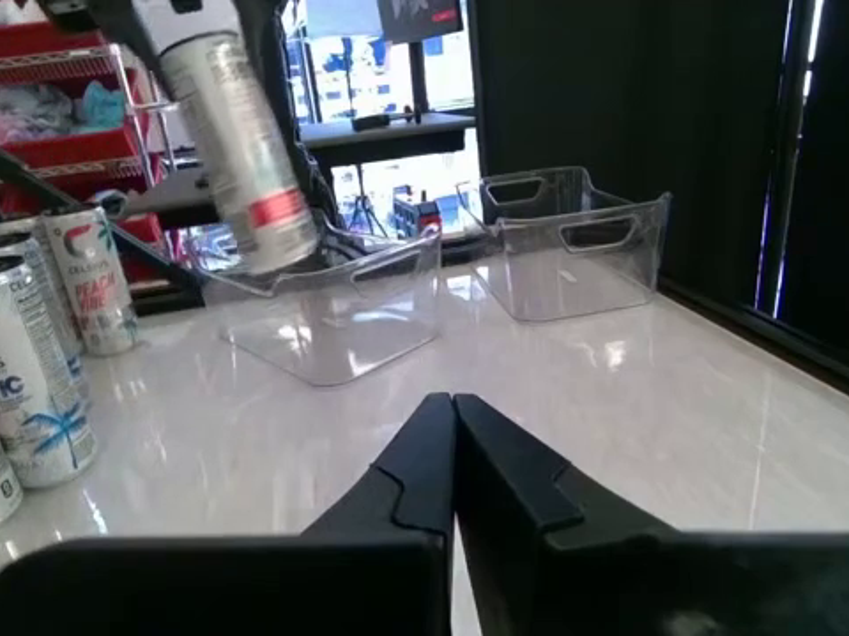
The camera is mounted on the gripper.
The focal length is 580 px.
(1) Operator question: how far should I jog the arm left/right and up/down to center on the soda can at pixel column 237, row 143?
Solution: It needs 11.8 centimeters to the left and 3.1 centimeters up.
(2) how far in front of the tool tip is the soda can at pixel column 237, row 143, along the approach
Solution: Roughly 29.6 centimeters ahead of the tips.
